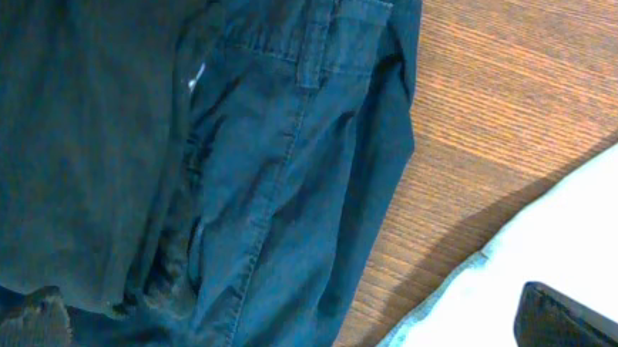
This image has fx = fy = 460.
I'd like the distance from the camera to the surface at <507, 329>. Depth: 248 mm.
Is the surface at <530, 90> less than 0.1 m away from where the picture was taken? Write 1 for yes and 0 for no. 0
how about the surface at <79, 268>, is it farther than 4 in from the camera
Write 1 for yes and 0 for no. 1
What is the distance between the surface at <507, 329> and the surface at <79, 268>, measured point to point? Just about 214 mm.
